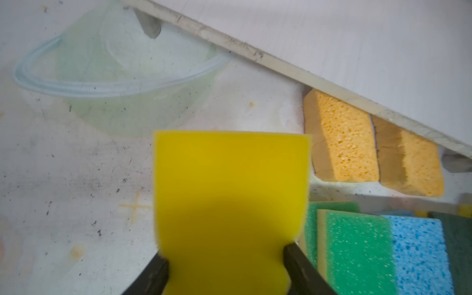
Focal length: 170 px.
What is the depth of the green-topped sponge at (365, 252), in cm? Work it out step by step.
True size ≈ 7.1 cm
Opposite edges: (318, 252), (392, 252)
Size in the image = 392 - 318 = 74 px
Distance = focal length * true size / size in the image = 170 * 7.1 / 74 = 16.3 cm
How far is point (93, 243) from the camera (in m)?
0.169
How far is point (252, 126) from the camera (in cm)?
21.5
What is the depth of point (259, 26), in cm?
16.9
